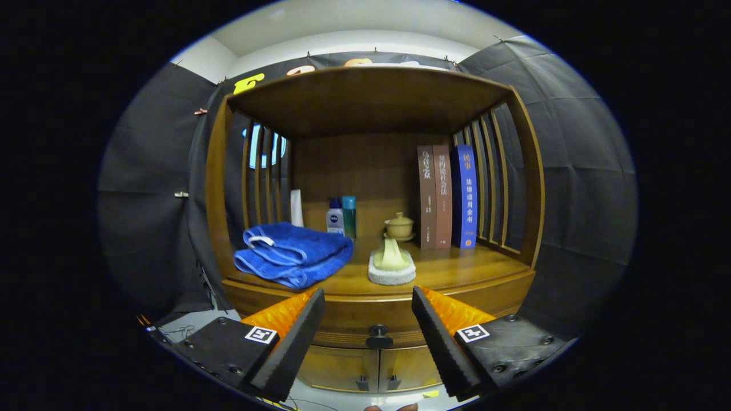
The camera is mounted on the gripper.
### Camera-to-wooden cabinet at column 370, row 171 range? Tell me briefly.
Maybe 55.6 cm.

### Along the viewing direction, how far away is the white tube at column 296, row 208? Answer in a sentence.
It's 48.7 cm away.

### What's the straight distance from the wooden cabinet at column 370, row 171 over to the countertop at column 457, row 269? Tell me briefly.
Around 40.2 cm, point to point.

### I need the actual distance from the folded blue towel at column 294, row 253 to the white tube at column 296, row 208, not the on-screen one. Tell me briefly.
Around 24.7 cm, point to point.

### For this image, is the countertop at column 457, row 269 less than 16 cm away from the camera?
no

### Is it the point at column 346, row 187 or the folded blue towel at column 294, row 253 that's farther from the camera? Tell me briefly.
The point at column 346, row 187, by depth.

### The closed drawer at column 366, row 317 or the small lidded tea cup at column 398, row 227, farther from camera? Answer in a sentence.
The small lidded tea cup is farther.

